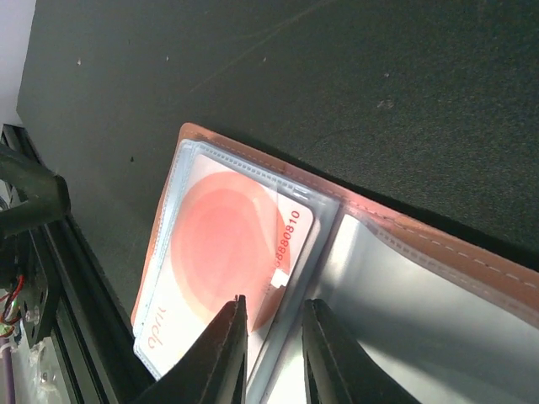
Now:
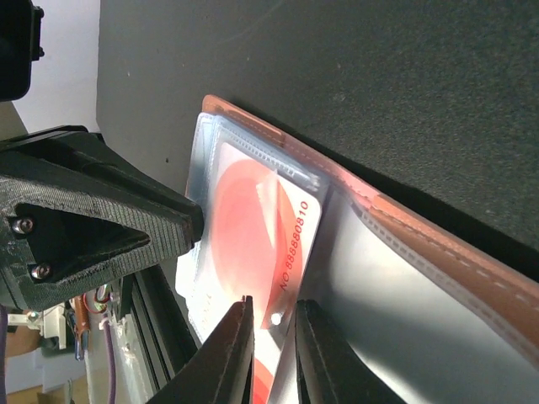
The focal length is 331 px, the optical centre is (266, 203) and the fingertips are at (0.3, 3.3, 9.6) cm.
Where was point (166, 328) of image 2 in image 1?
[108, 351]
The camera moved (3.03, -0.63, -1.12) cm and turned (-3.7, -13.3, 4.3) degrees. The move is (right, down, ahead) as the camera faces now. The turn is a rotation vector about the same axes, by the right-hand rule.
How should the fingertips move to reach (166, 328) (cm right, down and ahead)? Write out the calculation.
Match in image 1: (108, 351)
Lens distortion: small
Without the rotation = (108, 351) rotated by (3.7, 13.3, -4.3) degrees = (206, 324)
Parallax in x = 206 - 166 = 40 px
Pixels from centre = 206 - 266 = -60 px
Depth = (focal length * move right - pixels from centre * move ahead) / parallax = (331 * 3.03 - (-60) * (-1.12)) / 40 = (1002.93 - 67.2) / 40 = 935.73 / 40 = 23.4 cm
Right of the camera = (x - centre x) * depth / focal length = (166 - 266) * 23.4 / 331 = -7.1 cm
Down from the camera = (y - centre y) * depth / focal length = (328 - 203) * 23.4 / 331 = 8.8 cm
From the fingertips = (right, down, depth) - fingertips = (-7.1, 8.8, 23.4) - (0.3, 3.3, 9.6) = (-7.4, 5.5, 13.8) cm
Between the fingers? no
